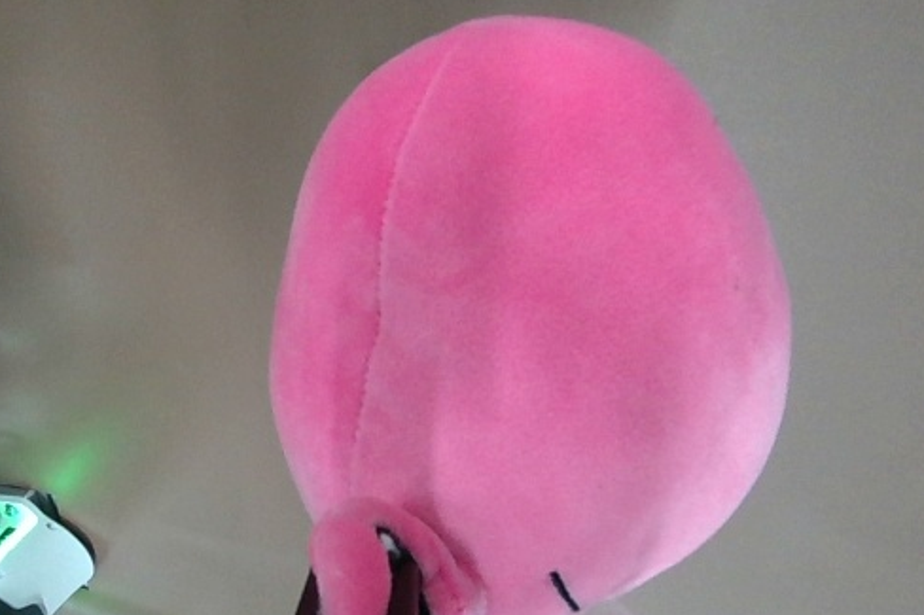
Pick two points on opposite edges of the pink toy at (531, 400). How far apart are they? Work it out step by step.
Physical size: about 12.1 cm
Opposite edges: (278, 428), (786, 372)
Apparent size = sqrt((786 - 278)^2 + (428 - 372)^2) = 511 px
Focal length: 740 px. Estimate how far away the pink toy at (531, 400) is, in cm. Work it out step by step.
Depth = focal length * physical size / apparent size = 740 * 12.1 / 511 = 17.5 cm
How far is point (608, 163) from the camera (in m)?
0.164
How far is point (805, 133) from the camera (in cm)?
40.9
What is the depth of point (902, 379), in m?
0.483
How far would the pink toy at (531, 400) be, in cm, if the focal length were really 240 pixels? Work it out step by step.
Depth = focal length * physical size / apparent size = 240 * 12.1 / 511 = 5.7 cm
